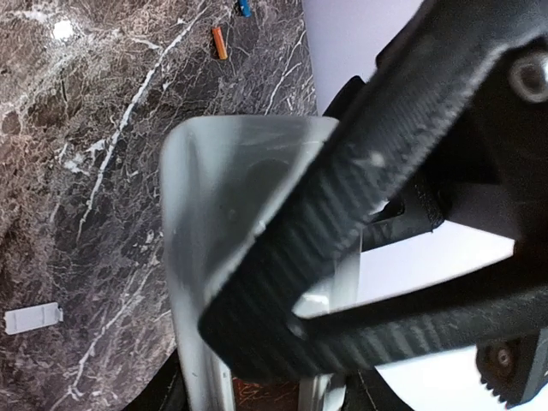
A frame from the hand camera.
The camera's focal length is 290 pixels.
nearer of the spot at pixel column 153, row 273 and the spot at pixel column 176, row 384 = The spot at pixel column 176, row 384
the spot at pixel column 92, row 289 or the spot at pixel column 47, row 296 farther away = The spot at pixel column 92, row 289
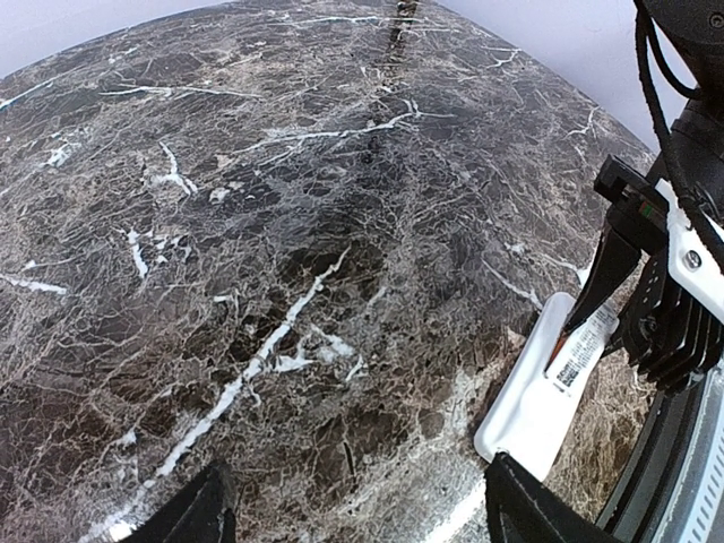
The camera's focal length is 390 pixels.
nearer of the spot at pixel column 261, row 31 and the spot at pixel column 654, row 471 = The spot at pixel column 654, row 471
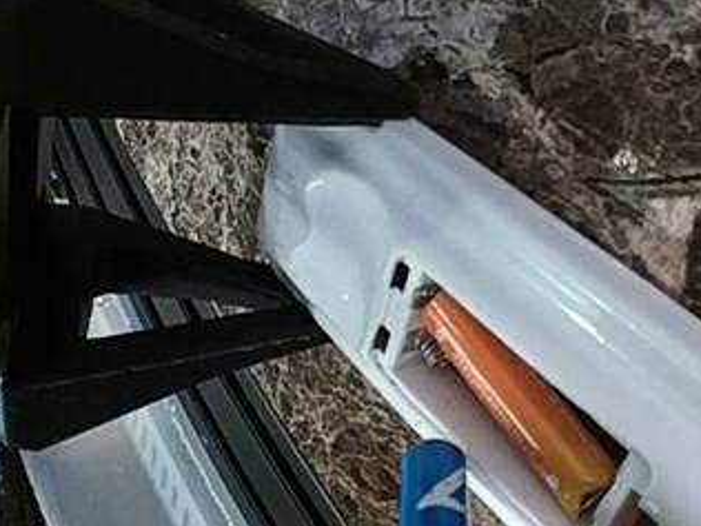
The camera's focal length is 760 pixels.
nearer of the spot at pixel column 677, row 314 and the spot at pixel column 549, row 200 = The spot at pixel column 677, row 314
